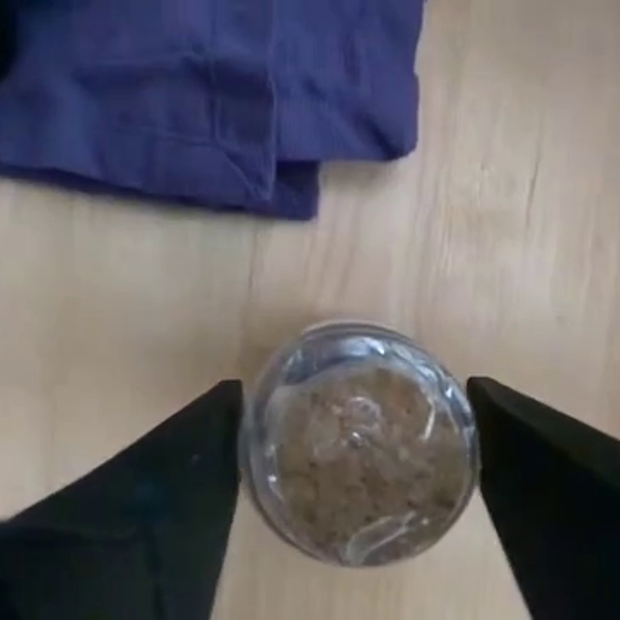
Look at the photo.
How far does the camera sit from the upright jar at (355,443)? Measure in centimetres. 9.0 cm
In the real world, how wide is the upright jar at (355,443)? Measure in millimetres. 40 mm
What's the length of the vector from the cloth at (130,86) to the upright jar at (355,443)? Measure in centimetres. 9.6 cm
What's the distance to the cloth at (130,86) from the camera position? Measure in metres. 0.129 m
